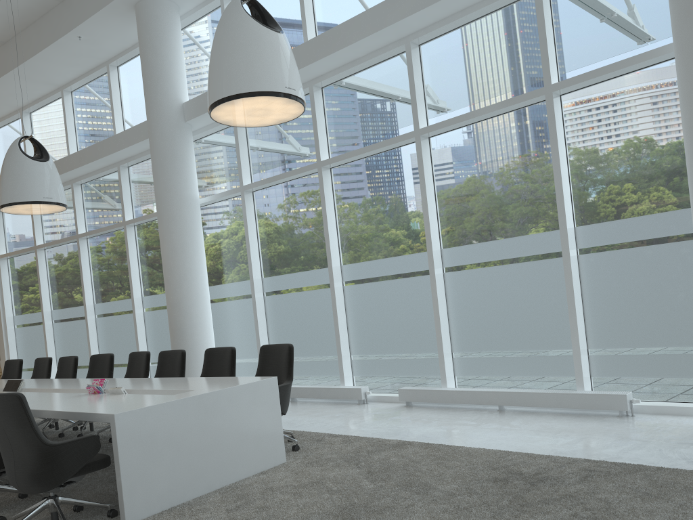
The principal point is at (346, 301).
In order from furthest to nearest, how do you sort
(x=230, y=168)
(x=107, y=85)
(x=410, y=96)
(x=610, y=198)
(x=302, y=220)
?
(x=107, y=85), (x=230, y=168), (x=302, y=220), (x=410, y=96), (x=610, y=198)

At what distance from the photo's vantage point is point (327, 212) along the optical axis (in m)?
7.99

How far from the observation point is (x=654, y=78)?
17.6 ft

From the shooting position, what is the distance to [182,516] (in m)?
3.95

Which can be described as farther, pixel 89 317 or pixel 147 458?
pixel 89 317

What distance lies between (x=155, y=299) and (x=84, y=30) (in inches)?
180

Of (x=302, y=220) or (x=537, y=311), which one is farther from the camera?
(x=302, y=220)

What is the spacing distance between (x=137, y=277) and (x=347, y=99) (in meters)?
5.49

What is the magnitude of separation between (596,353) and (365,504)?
128 inches

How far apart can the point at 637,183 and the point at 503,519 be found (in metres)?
3.67

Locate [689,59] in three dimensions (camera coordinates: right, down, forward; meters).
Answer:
(2.52, -1.77, 4.41)

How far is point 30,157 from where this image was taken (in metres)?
8.30

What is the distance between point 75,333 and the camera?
1244cm

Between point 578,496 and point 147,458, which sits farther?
point 147,458

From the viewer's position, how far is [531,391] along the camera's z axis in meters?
6.03

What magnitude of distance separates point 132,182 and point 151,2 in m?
3.23

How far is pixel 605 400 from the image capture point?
5.51 meters

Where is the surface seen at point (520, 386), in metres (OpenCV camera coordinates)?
(1.88, 0.92, 6.50)

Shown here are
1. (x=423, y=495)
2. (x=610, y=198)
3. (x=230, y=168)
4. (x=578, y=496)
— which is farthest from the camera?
(x=230, y=168)

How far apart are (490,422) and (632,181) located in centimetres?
262

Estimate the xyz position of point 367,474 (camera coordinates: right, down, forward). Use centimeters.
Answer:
(15, 128, 445)

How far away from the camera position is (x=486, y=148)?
656 cm

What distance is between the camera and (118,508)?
14.0 feet
